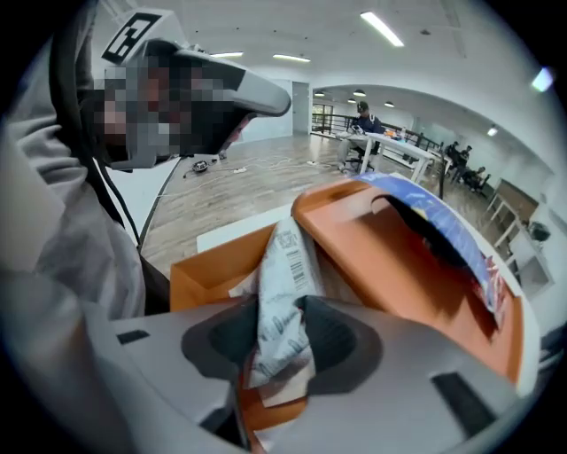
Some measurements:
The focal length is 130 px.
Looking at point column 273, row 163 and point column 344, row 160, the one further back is point column 273, row 163.
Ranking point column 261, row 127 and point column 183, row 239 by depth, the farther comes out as point column 261, row 127.
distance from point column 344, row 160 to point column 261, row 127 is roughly 3.84 m
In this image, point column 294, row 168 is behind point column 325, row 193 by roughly 2.15 m.
